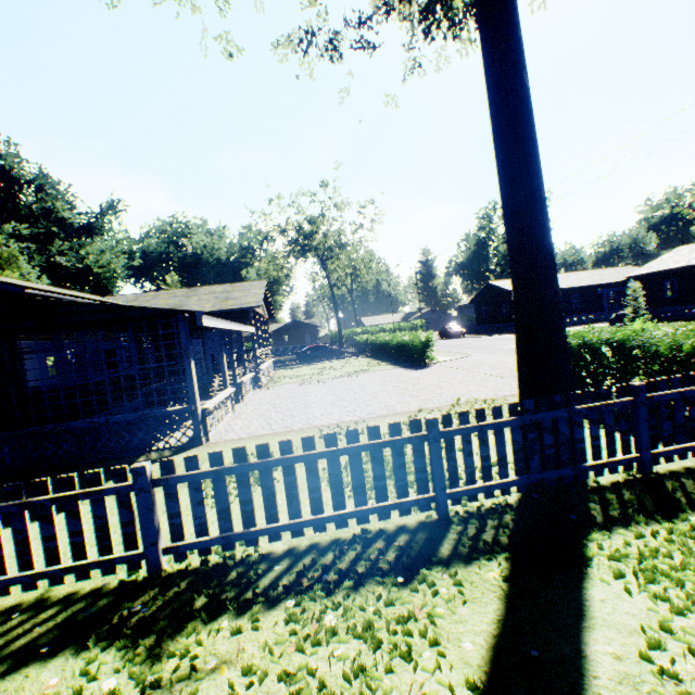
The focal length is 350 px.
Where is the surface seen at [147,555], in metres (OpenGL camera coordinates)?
(-2.29, -2.38, -3.97)

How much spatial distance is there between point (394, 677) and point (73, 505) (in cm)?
378

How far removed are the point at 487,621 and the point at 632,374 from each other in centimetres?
661

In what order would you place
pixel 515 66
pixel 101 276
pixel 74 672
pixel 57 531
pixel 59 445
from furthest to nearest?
pixel 101 276
pixel 59 445
pixel 515 66
pixel 57 531
pixel 74 672

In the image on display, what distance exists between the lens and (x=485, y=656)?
2.57m

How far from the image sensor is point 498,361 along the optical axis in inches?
700

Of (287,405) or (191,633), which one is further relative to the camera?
(287,405)

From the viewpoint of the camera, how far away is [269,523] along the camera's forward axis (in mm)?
4238

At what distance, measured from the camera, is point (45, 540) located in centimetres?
390

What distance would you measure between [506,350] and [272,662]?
2301 centimetres

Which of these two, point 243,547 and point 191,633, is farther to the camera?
point 243,547

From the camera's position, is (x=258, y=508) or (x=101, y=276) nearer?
(x=258, y=508)

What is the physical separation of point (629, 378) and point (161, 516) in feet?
30.5

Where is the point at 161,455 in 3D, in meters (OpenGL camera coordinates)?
(-4.70, -2.73, -8.77)

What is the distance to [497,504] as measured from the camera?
4.50 m

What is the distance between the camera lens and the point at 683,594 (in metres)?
2.88

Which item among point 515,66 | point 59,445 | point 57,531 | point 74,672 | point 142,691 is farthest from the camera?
point 59,445

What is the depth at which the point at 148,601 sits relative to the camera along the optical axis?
3.60 metres

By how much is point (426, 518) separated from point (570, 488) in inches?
82.5

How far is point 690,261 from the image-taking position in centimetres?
2917

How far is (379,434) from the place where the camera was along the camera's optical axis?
14.4 feet

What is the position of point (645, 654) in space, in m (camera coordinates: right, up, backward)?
(2.05, -2.11, -2.39)

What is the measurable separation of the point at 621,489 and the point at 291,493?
4.31 meters
